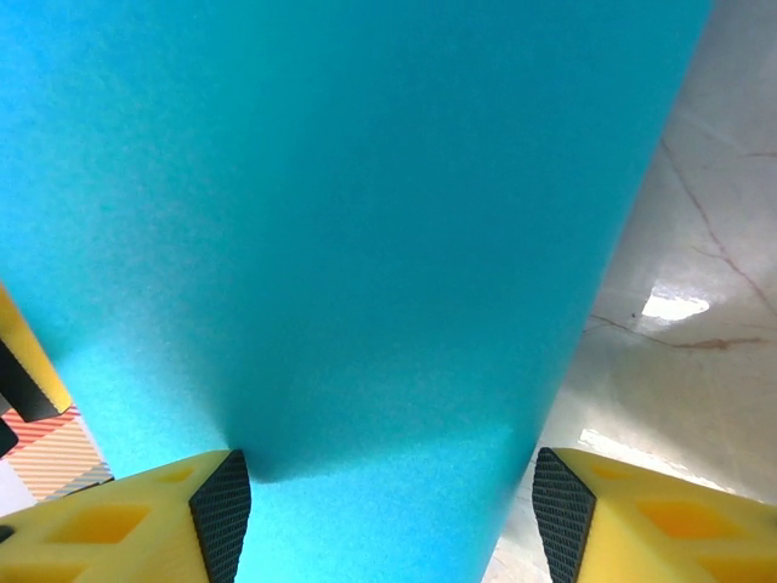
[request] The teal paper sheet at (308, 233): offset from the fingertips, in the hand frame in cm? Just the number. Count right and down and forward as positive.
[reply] [-1.3, -4.8, 0.4]
